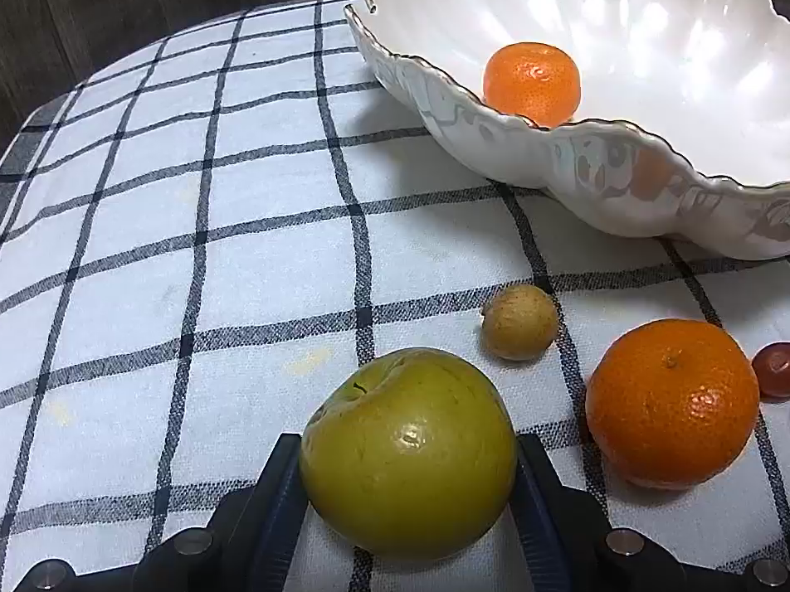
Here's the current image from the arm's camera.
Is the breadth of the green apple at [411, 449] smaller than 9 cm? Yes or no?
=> Yes
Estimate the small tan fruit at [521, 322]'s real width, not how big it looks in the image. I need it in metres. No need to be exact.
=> 0.02
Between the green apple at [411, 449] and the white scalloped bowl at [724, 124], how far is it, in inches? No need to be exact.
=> 10
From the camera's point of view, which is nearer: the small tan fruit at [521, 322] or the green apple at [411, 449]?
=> green apple
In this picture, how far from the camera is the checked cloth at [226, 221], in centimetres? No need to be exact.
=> 20
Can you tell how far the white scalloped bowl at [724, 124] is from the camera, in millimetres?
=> 223
